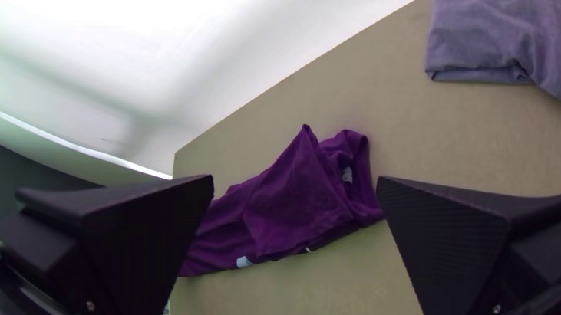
which nearer the spot at <341, 107> vs the spot at <518, 103> = spot at <518, 103>
viewer distance to the spot at <428, 162> (meters) = 0.303
the spot at <456, 63>/the spot at <163, 71> farther from lens = spot at <163, 71>
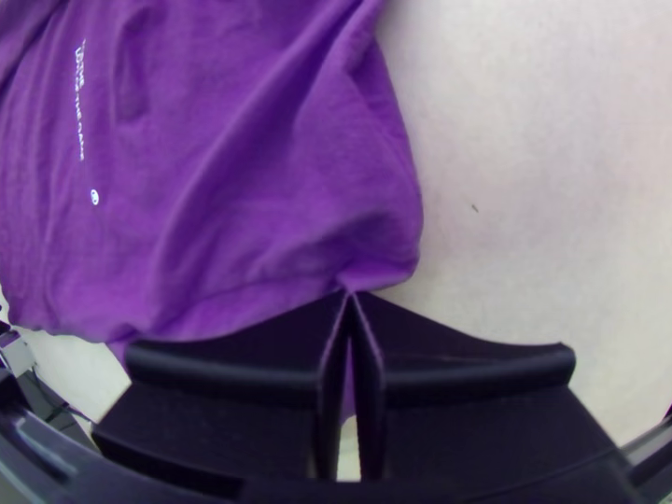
viewer distance to the spot at <426, 100> (meters) = 0.106
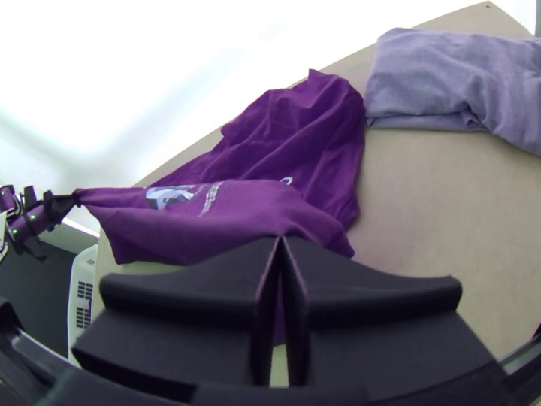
viewer distance to the spot at <393, 92> (meters) = 0.270
